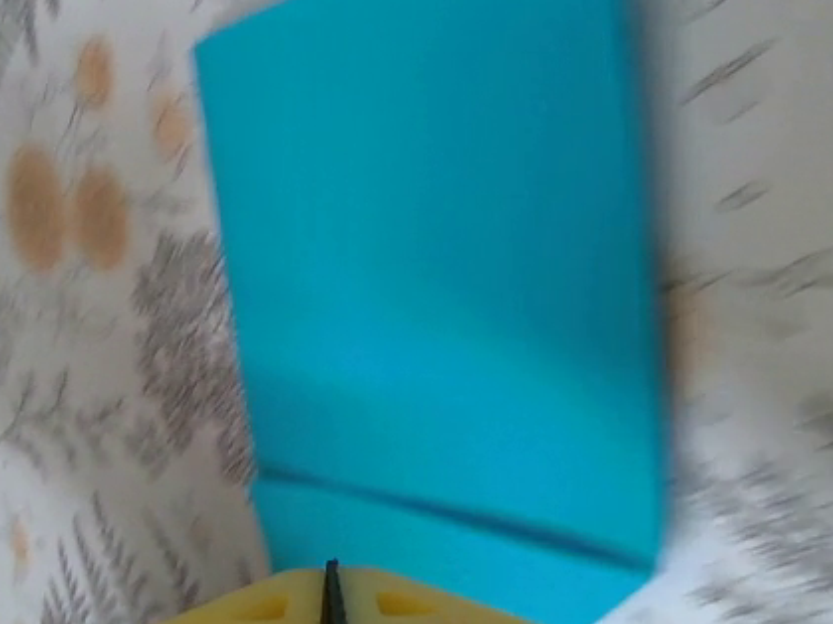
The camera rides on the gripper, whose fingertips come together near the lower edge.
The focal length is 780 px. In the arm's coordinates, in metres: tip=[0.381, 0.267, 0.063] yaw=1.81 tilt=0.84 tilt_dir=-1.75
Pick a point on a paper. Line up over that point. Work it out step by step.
Paper: pixel (456, 207)
Spot straight below the gripper: (539, 492)
Gap right in the picture ~ -0.016 m
Gap up in the picture ~ 0.046 m
Picture right, in the arm's axes = (cos(yaw), sin(yaw)) = (cos(1.81), sin(1.81)) = (-0.237, 0.972)
Picture up, in the arm's axes = (-sin(yaw), cos(yaw)) = (-0.972, -0.237)
Move = gap right * picture right + gap up * picture up = -0.016 * (-0.237, 0.972) + 0.046 * (-0.972, -0.237) = (-0.041, -0.026) m
Target = tip + move = (0.381, 0.267) + (-0.041, -0.026) = (0.340, 0.241) m
Distance to move = sqrt((-0.041)**2 + (-0.026)**2) = 0.049 m
Lined up before moving (within 0.02 m)? 0.049 >= 0.02, so no
